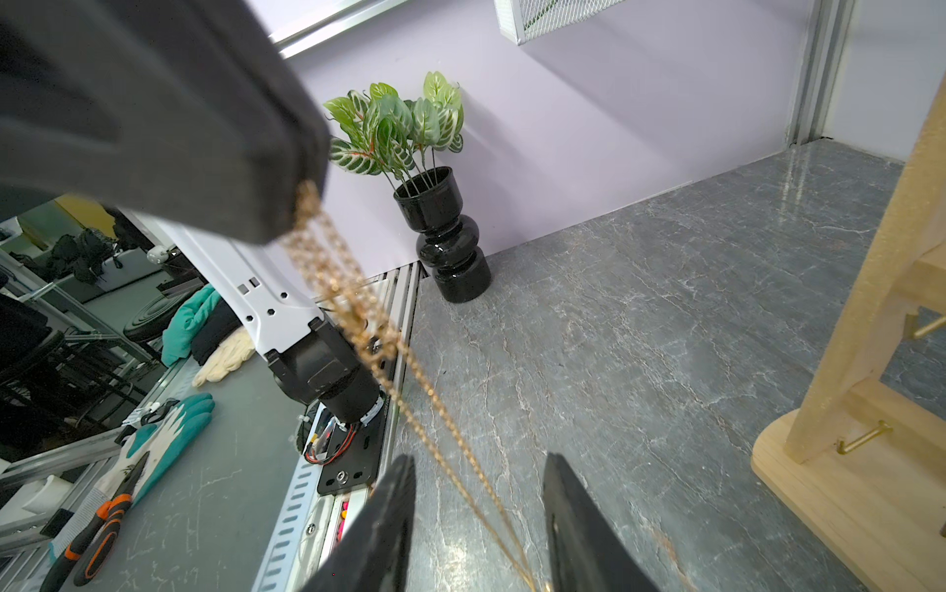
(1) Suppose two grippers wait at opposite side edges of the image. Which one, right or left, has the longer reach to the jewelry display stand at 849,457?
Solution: Left
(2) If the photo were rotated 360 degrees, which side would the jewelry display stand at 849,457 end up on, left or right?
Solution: Right
